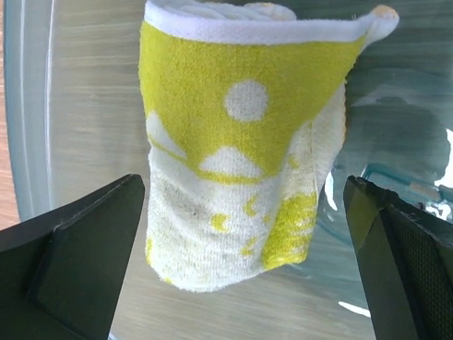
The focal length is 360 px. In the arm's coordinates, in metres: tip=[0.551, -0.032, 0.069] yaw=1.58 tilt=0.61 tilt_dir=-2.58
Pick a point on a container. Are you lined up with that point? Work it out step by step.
Container: at (445, 95)
Going straight down, the gripper lands at: (241, 180)
Error right in the image ≈ 0.076 m
Error up in the image ≈ 0.031 m
Image right, in the arm's axes = (cos(yaw), sin(yaw)) = (cos(1.58), sin(1.58)) = (-0.009, 1.000)
Image up, in the arm's axes = (-sin(yaw), cos(yaw)) = (-1.000, -0.009)
Move = error right × image right + error up × image up = 0.076 × (-0.009, 1.000) + 0.031 × (-1.000, -0.009) = (-0.032, 0.076) m
Goal = tip + move = (0.551, -0.032) + (-0.032, 0.076) = (0.519, 0.044) m
Distance to move = √((-0.032)² + 0.076²) = 0.082 m
Lined up (within 0.02 m)? 0.082 ≥ 0.02, so no
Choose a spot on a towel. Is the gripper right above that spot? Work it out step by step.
Towel: at (244, 90)
Going straight down, the gripper lands at: (241, 180)
Error right in the image ≈ 0.007 m
Error up in the image ≈ 0.042 m
Image right, in the arm's axes = (cos(yaw), sin(yaw)) = (cos(1.58), sin(1.58)) = (-0.009, 1.000)
Image up, in the arm's axes = (-sin(yaw), cos(yaw)) = (-1.000, -0.009)
Move = error right × image right + error up × image up = 0.007 × (-0.009, 1.000) + 0.042 × (-1.000, -0.009) = (-0.042, 0.007) m
Goal = tip + move = (0.551, -0.032) + (-0.042, 0.007) = (0.509, -0.025) m
Distance to move = √((-0.042)² + 0.007²) = 0.043 m
Lined up (within 0.02 m)? 0.043 ≥ 0.02, so no
